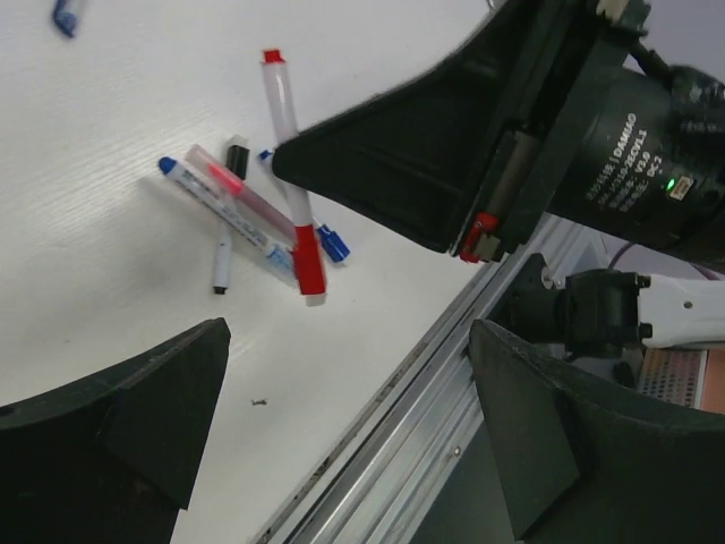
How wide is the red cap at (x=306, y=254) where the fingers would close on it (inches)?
I'd say 0.5 in.

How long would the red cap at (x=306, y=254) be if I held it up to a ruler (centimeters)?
That's around 3.2 cm.

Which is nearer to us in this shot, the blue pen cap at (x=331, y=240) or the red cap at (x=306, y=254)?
Looks like the red cap.

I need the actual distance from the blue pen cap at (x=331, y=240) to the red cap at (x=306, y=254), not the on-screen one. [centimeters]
Estimated: 15.6 cm.

